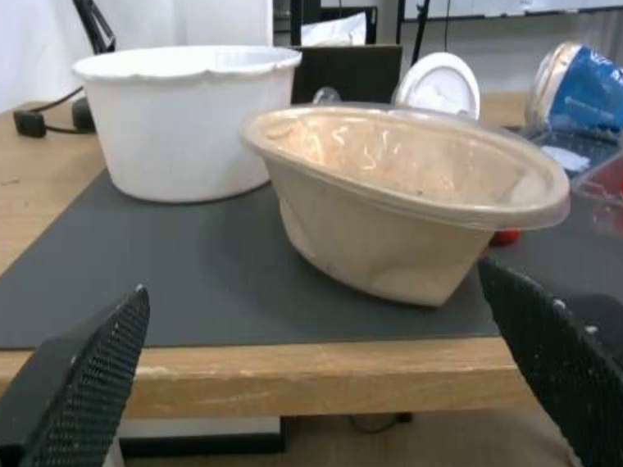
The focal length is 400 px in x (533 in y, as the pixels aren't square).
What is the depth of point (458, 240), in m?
0.20
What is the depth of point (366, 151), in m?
0.32
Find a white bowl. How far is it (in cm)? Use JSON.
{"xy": [397, 197], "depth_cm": 18.5}
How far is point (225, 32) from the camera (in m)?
0.72
